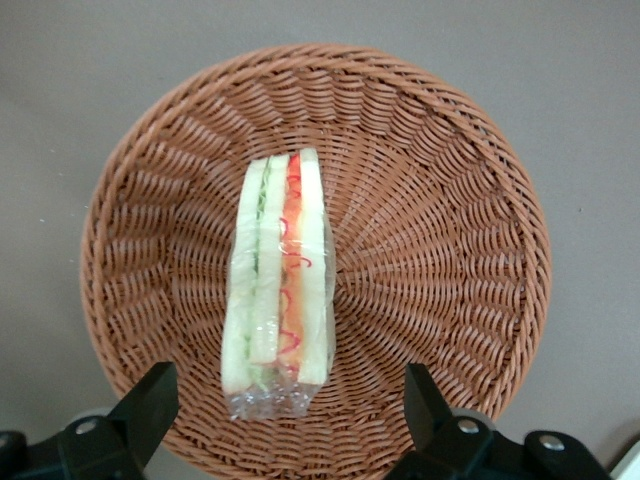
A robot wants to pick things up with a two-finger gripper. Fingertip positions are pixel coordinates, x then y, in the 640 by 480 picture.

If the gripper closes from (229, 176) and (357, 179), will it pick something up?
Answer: No

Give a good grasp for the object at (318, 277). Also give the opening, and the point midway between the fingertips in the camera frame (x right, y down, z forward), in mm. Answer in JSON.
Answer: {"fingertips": [[218, 307], [339, 291]], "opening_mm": 63, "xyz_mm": [-22, 28, 198]}

